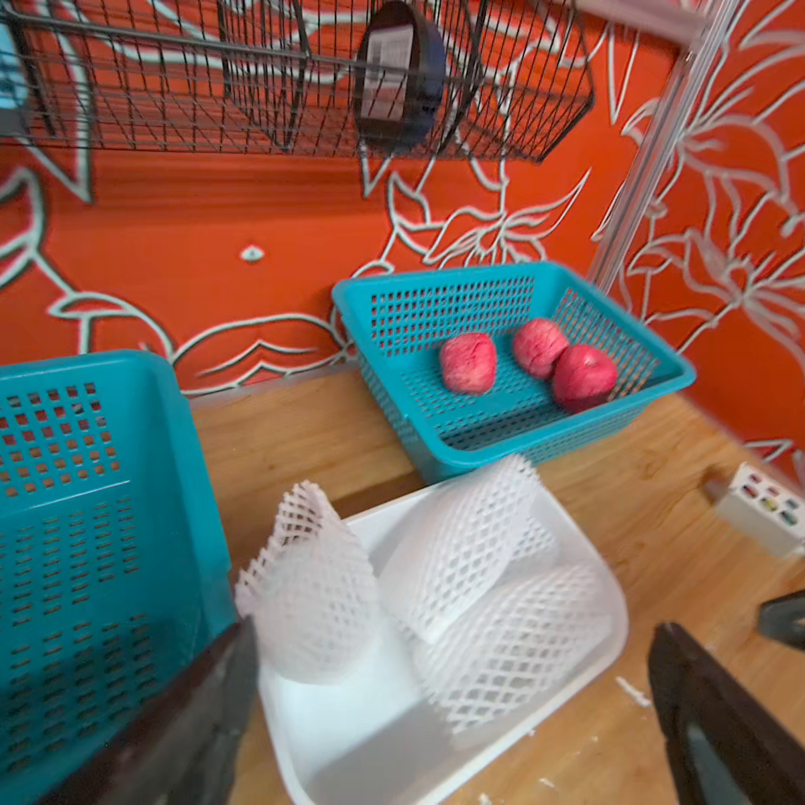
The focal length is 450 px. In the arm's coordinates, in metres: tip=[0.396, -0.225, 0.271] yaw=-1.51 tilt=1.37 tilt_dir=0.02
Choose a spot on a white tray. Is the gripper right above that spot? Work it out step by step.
White tray: pixel (364, 747)
Spot straight below the gripper: below the picture
Offset right in the picture ≈ -0.007 m
Offset up in the picture ≈ 0.049 m
Picture right, in the arm's axes = (cos(yaw), sin(yaw)) = (cos(-1.51), sin(-1.51)) = (0.061, -0.998)
Picture up, in the arm's axes = (-sin(yaw), cos(yaw)) = (0.998, 0.061)
Move = offset right * picture right + offset up * picture up = -0.007 * (0.061, -0.998) + 0.049 * (0.998, 0.061) = (0.048, 0.010) m
Goal = tip + move = (0.396, -0.225) + (0.048, 0.010) = (0.444, -0.215) m
Distance to move = sqrt(0.048^2 + 0.010^2) = 0.049 m
Lined up (within 0.02 m)? 0.049 >= 0.02, so no
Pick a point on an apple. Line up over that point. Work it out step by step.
Apple: pixel (467, 356)
Spot straight below the gripper: below the picture
Offset right in the picture ≈ 0.055 m
Offset up in the picture ≈ 0.385 m
Picture right, in the arm's axes = (cos(yaw), sin(yaw)) = (cos(-1.51), sin(-1.51)) = (0.061, -0.998)
Picture up, in the arm's axes = (-sin(yaw), cos(yaw)) = (0.998, 0.061)
Move = offset right * picture right + offset up * picture up = 0.055 * (0.061, -0.998) + 0.385 * (0.998, 0.061) = (0.388, -0.031) m
Goal = tip + move = (0.396, -0.225) + (0.388, -0.031) = (0.784, -0.256) m
Distance to move = sqrt(0.388^2 + (-0.031)^2) = 0.389 m
Lined up to begin with (within 0.02 m)? 0.389 >= 0.02, so no
